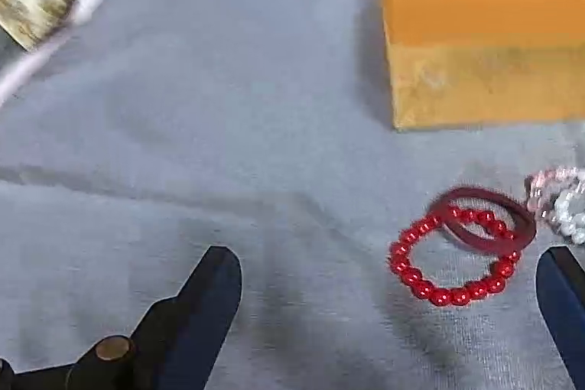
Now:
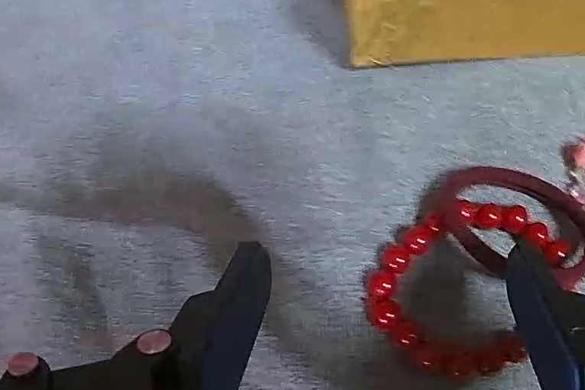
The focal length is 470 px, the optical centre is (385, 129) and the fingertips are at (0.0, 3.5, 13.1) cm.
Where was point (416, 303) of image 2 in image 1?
[421, 263]
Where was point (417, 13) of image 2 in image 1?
[433, 95]
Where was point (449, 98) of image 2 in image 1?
[454, 147]
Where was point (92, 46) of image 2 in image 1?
[210, 106]
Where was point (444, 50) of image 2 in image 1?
[455, 118]
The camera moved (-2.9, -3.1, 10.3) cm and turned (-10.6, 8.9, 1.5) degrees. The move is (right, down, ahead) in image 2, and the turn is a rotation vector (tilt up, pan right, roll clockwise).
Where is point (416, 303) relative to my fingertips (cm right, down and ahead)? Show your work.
In image 1: (421, 263)
Lens distortion: small
Corrected for the turn = (421, 263) rotated by (10.6, -8.9, -1.5) degrees = (350, 173)
Disparity in y = 173 - 303 = -130 px
Pixels from centre = 173 - 129 = 44 px
Depth = (focal length * move down - pixels from centre * move ahead) / disparity = (470 * (-3.1) - 44 * 10.3) / (-130) = (-1457 - 453.2) / (-130) = -1910.2 / (-130) = 14.7 cm
Right of the camera ~ 1.0 cm
Down from the camera ~ 5.7 cm
Offset = (right, down, depth) - fingertips = (1.0, 5.7, 14.7) - (0.0, 3.5, 13.1) = (1.0, 2.2, 1.6) cm
If I closed now, would that point be between the fingertips? no
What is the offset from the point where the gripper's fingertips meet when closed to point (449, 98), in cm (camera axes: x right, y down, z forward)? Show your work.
In image 1: (454, 147)
Lens distortion: small
Corrected for the turn = (454, 147) rotated by (10.6, -8.9, -1.5) degrees = (380, 59)
Disparity in x = 380 - 449 = -69 px
Pixels from centre = 380 - 385 = -5 px
Depth = (focal length * move right - pixels from centre * move ahead) / disparity = (470 * (-2.9) - (-5) * 10.3) / (-69) = (-1363 - (-51.5)) / (-69) = -1311.5 / (-69) = 19.0 cm
Right of the camera = (x - centre x) * depth / focal length = (449 - 385) * 19.0 / 470 = 2.6 cm
Down from the camera = (y - centre y) * depth / focal length = (98 - 129) * 19.0 / 470 = -1.3 cm
Offset = (right, down, depth) - fingertips = (2.6, -1.3, 19.0) - (0.0, 3.5, 13.1) = (2.6, -4.8, 5.9) cm
If I closed now, would that point be between the fingertips? no
